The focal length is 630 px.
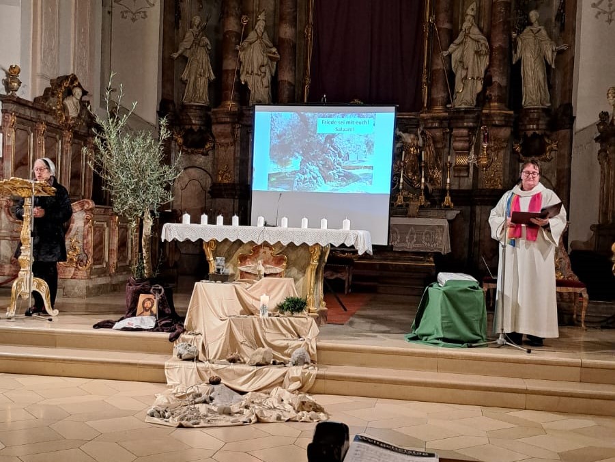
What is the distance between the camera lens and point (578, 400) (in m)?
4.95

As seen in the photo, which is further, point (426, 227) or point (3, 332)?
point (426, 227)

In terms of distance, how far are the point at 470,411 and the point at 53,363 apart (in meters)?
3.57

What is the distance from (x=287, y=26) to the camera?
11750mm

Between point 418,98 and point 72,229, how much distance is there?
6583 mm

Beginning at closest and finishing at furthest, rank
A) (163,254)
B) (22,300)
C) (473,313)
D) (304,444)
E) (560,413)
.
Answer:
(304,444), (560,413), (473,313), (22,300), (163,254)

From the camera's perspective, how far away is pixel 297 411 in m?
4.59

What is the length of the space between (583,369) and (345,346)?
1.98 metres

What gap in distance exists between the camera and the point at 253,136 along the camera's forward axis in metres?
8.94

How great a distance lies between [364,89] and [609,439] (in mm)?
8500

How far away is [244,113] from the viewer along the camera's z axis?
38.8 feet

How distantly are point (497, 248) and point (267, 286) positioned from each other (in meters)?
6.14

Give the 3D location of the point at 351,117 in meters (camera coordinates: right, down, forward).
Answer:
(0.60, -1.54, 8.50)

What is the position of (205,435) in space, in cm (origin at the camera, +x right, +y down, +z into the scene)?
(-66, 133, 408)

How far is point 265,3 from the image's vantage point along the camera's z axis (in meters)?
12.2

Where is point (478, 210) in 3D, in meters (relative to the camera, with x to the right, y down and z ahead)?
(2.98, -0.35, 11.00)

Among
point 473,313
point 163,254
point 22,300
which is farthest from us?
point 163,254

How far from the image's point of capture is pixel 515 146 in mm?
11211

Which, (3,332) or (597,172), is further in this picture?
(597,172)

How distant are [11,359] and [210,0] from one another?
29.5 ft

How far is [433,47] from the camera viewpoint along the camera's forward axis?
37.7ft

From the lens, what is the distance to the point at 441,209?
10.7 metres
